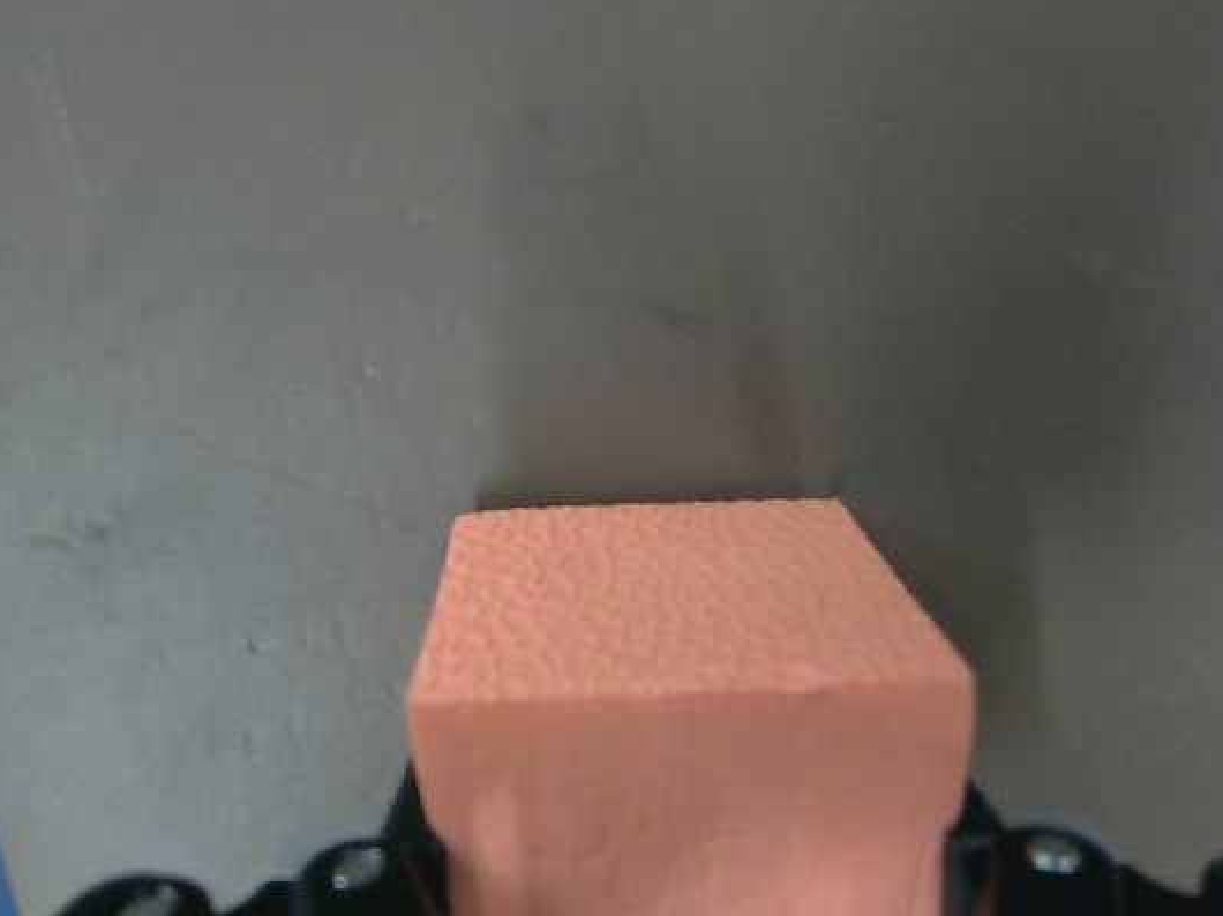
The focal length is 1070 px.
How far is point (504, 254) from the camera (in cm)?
16.8
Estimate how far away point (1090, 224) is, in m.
0.17
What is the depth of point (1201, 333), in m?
0.17
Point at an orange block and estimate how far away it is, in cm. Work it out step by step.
Position in the image: (688, 709)
Opposite edges: (409, 708), (972, 708)
Size in the image = 972 - 409 = 563 px
Actual size ~ 6.0 cm
Distance = focal length * actual size / size in the image = 1070 * 6.0 / 563 = 11.4 cm
